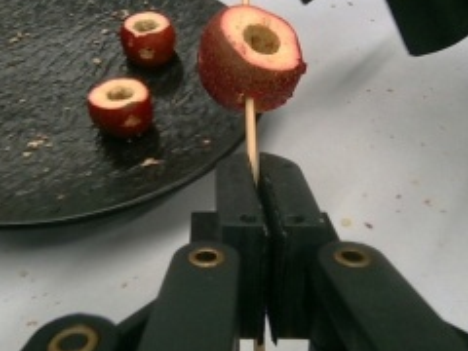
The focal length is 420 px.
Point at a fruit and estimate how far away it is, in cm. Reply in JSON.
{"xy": [252, 65], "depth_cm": 9.5}
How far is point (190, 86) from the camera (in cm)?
22.1
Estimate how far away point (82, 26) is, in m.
0.260
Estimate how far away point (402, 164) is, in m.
0.205
